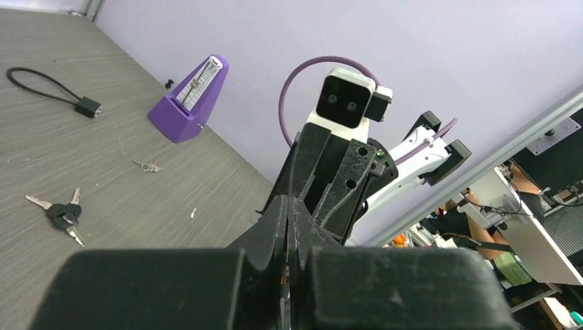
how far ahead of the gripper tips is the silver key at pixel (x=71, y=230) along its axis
0.106 m
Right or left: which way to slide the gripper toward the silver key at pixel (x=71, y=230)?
left
